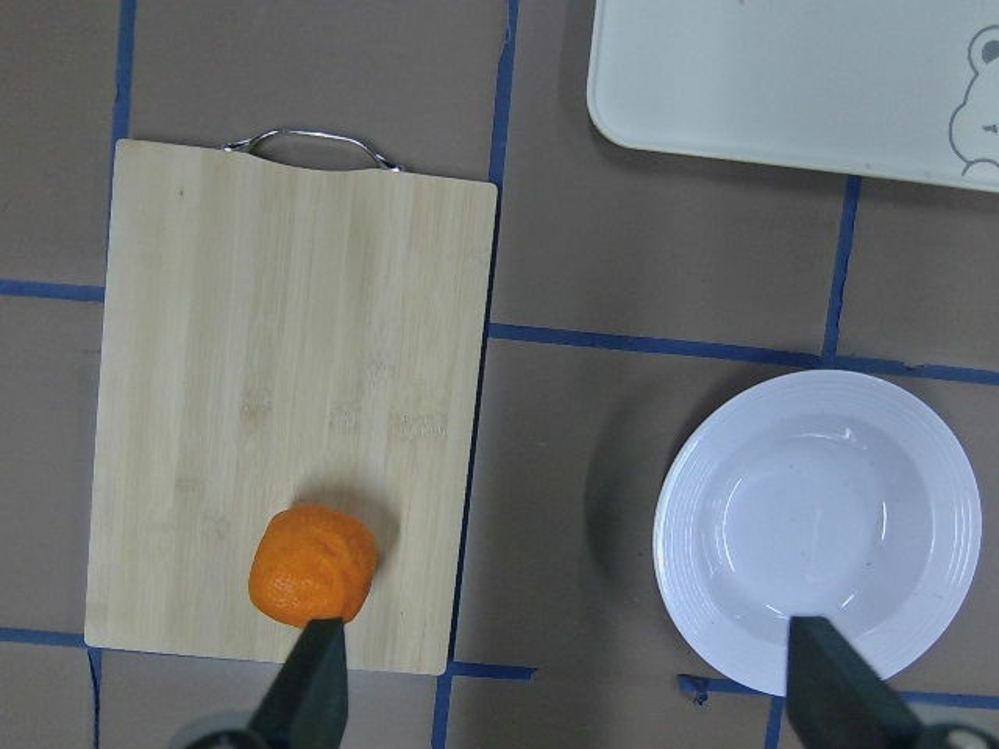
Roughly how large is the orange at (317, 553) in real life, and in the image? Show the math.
Physical size ≈ 7.0 cm
Edge pixels: (294, 625), (333, 509)
Apparent size = √((333 - 294)² + (625 - 509)²) = 122 px
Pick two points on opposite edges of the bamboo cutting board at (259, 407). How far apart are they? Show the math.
Physical size ≈ 24.3 cm
Edge pixels: (100, 392), (471, 427)
Apparent size = √((471 - 100)² + (427 - 392)²) = 373 px
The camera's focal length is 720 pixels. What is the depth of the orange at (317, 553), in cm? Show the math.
Distance = focal length · physical size / apparent size = 720 · 7.0 / 122 = 41.3 cm
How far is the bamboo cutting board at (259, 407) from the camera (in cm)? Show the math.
Distance = focal length · physical size / apparent size = 720 · 24.3 / 373 = 46.9 cm
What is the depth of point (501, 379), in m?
0.493
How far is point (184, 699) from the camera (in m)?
0.506
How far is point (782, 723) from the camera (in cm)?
52.9
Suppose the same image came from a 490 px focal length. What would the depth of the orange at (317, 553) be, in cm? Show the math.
Distance = focal length · physical size / apparent size = 490 · 7.0 / 122 = 28.1 cm
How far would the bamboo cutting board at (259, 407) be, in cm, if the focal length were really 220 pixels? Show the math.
Distance = focal length · physical size / apparent size = 220 · 24.3 / 373 = 14.3 cm
